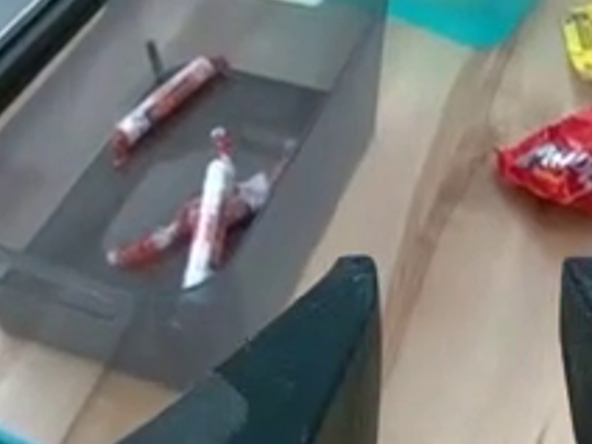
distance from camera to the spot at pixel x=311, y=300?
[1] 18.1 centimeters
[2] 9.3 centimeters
[2]
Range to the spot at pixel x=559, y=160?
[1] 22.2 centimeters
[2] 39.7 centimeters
[2]
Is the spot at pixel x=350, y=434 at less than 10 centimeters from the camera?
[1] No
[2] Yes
[2]
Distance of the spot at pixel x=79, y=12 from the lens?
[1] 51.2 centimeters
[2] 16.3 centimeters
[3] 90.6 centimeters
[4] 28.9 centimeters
[1]
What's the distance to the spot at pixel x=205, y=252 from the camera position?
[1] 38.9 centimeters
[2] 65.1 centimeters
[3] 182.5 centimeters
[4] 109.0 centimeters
[1]
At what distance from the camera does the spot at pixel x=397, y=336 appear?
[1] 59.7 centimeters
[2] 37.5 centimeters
[2]
